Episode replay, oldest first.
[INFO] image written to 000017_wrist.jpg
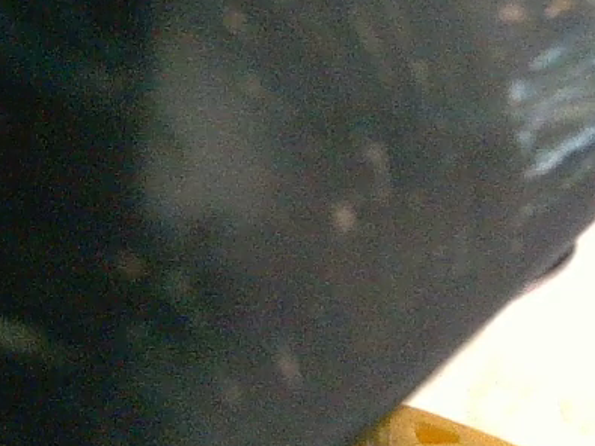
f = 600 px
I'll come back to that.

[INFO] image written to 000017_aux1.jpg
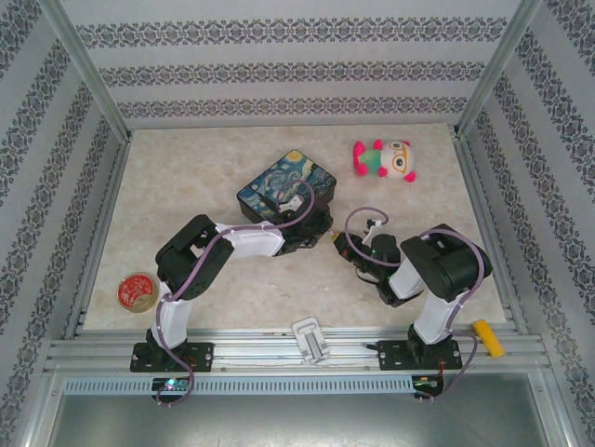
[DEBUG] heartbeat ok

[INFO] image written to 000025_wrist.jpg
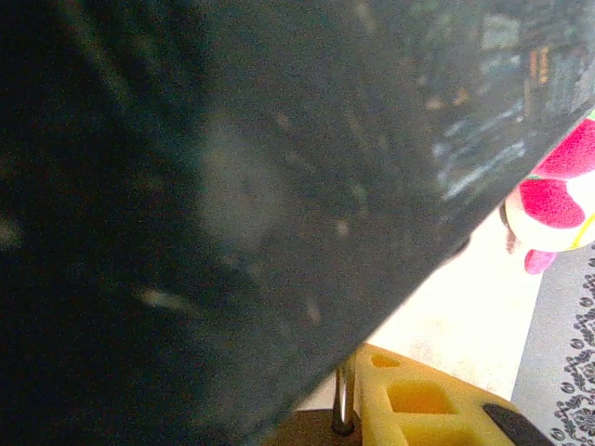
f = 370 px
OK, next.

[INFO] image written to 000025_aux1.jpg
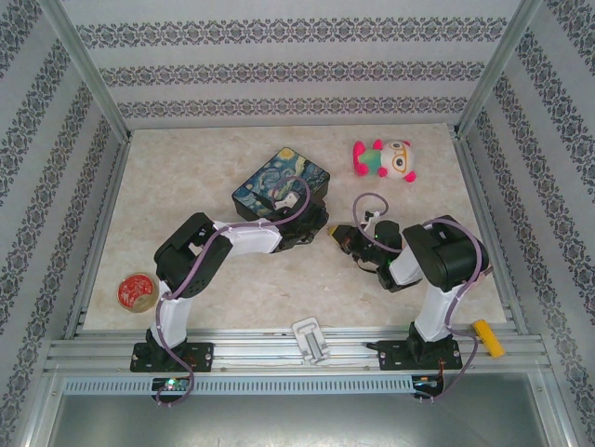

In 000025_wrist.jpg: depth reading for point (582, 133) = 200 millimeters
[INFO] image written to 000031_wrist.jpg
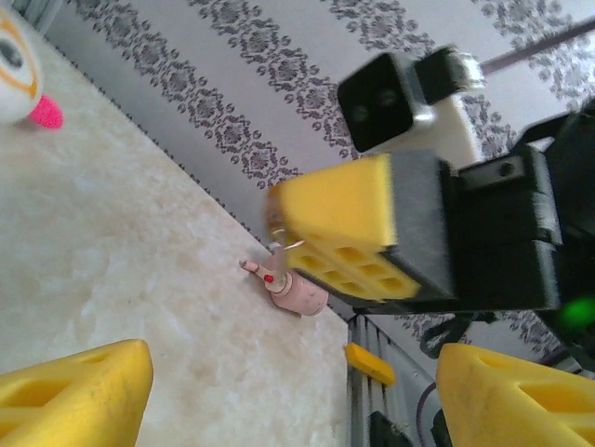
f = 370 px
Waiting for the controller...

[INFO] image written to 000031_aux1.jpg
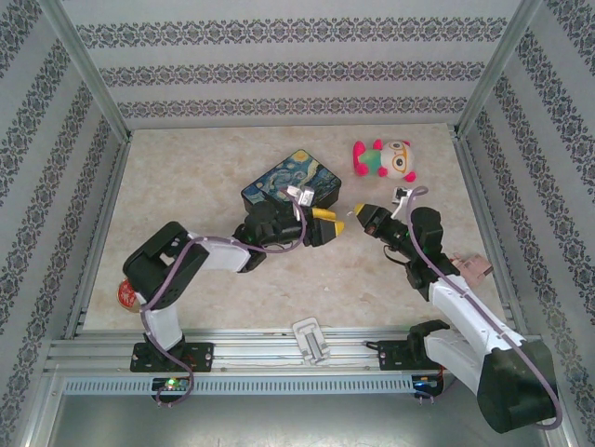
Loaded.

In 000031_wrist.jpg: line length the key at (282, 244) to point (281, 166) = 478 millimeters
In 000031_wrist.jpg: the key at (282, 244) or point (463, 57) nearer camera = the key at (282, 244)
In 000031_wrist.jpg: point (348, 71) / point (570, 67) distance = 296 millimeters
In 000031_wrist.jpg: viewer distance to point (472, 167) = 161 millimeters
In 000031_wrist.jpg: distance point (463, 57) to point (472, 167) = 57 millimeters
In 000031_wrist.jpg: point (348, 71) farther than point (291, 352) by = 112 millimeters
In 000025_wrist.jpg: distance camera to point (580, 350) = 481 millimeters
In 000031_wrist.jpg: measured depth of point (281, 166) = 596 millimeters
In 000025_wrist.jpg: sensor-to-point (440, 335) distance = 258 millimeters
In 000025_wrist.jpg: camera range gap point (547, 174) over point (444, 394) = 154 millimeters
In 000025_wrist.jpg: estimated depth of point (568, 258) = 537 millimeters
